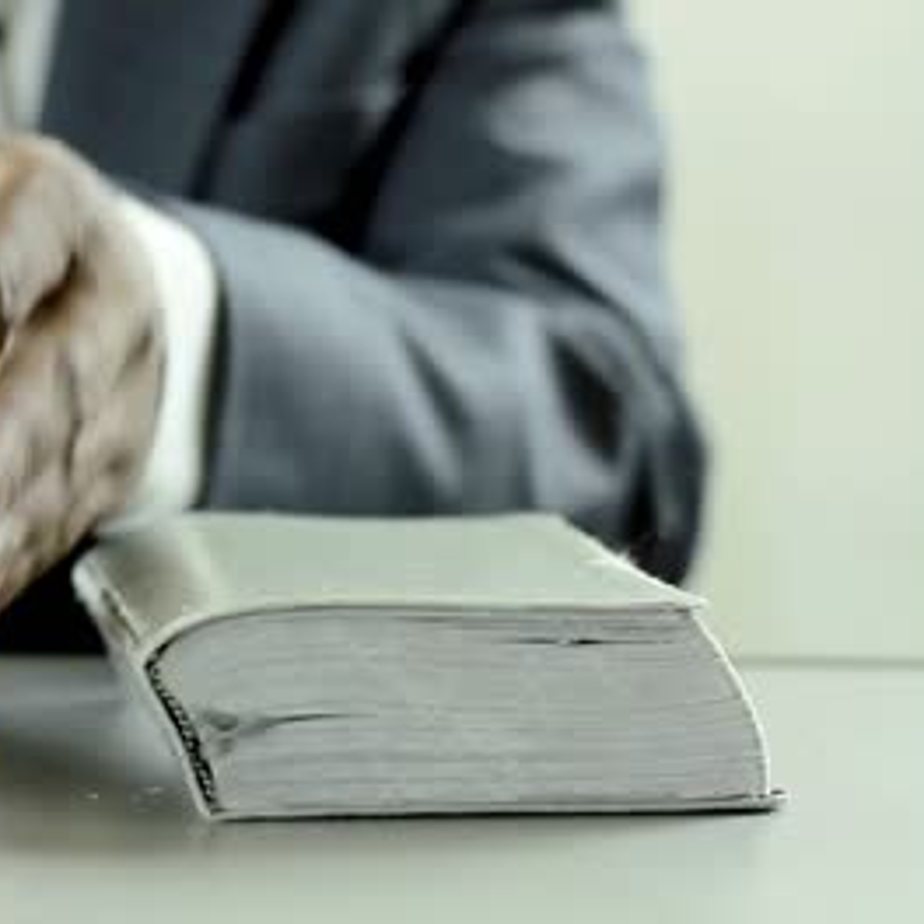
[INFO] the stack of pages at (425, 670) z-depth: 81.1 centimetres.
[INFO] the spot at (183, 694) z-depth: 81.2 centimetres.
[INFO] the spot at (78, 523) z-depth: 102.5 centimetres.
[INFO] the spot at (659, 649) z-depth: 82.1 centimetres.
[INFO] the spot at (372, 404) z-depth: 119.8 centimetres.
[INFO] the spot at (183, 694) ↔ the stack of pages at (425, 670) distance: 5.3 centimetres.
